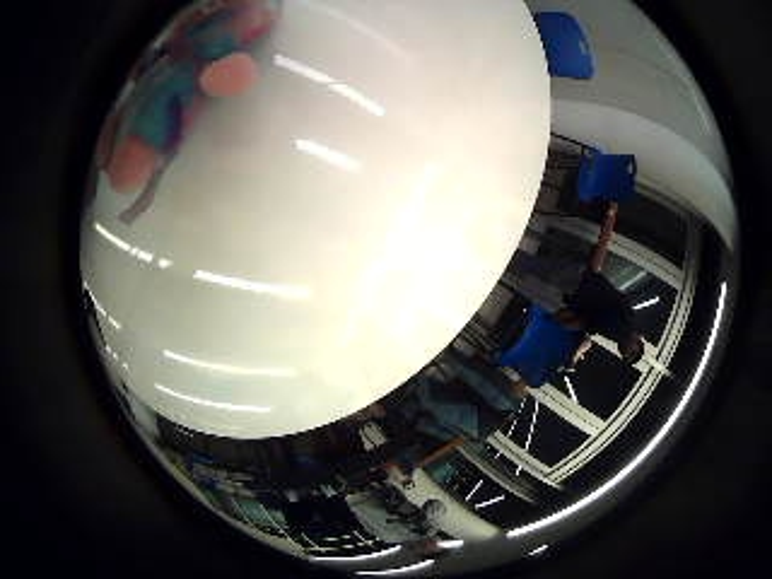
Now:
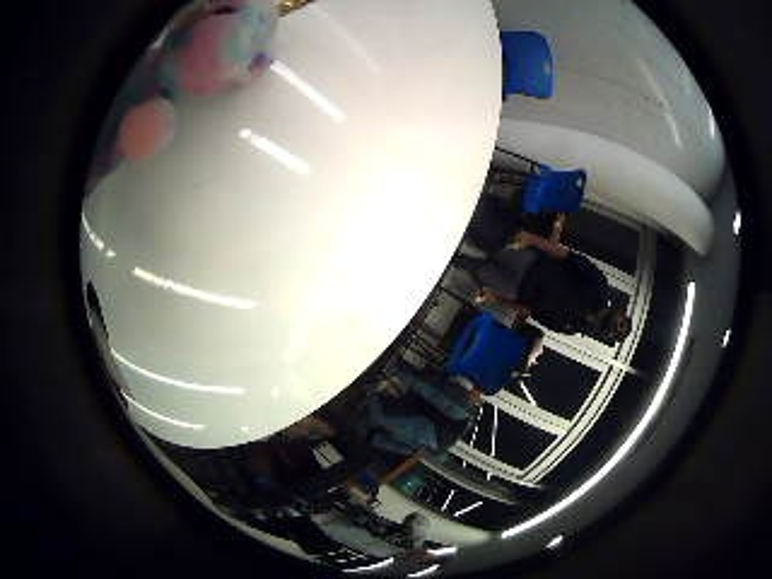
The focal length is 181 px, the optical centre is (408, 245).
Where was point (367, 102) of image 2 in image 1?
[445, 134]
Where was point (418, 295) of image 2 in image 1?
[477, 295]
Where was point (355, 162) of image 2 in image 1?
[439, 191]
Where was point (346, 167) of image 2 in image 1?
[431, 197]
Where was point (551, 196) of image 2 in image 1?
[603, 182]
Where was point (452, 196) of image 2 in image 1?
[513, 202]
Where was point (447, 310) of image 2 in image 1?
[499, 300]
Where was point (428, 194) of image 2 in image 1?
[494, 205]
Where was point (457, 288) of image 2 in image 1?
[509, 278]
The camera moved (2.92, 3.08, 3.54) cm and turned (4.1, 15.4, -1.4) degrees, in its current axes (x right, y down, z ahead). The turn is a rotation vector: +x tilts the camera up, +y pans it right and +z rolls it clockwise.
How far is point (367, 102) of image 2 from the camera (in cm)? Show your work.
Same point in image 1: (445, 134)
Lens distortion: too large to triangulate
Depth by eye ≈ 13.0 cm
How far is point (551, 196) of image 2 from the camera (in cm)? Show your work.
Same point in image 1: (603, 182)
Lens distortion: too large to triangulate
Depth by eye ≈ 107.0 cm
